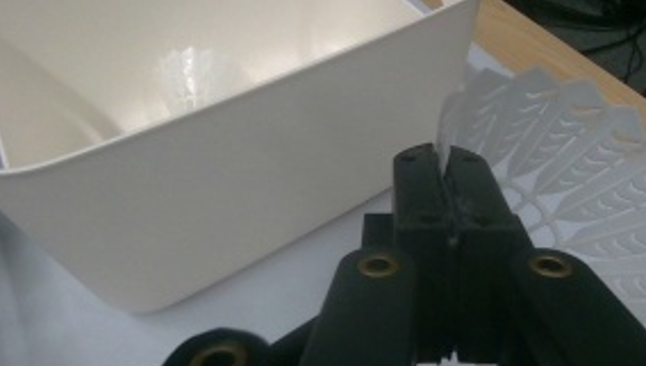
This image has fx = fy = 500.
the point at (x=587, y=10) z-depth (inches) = 58.0
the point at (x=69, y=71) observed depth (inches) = 13.8
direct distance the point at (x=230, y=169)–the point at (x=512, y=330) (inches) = 7.0
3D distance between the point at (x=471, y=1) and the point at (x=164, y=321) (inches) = 9.6
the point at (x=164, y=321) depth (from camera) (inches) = 11.8
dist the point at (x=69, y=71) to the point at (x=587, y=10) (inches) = 62.7
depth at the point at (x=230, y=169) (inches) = 9.0
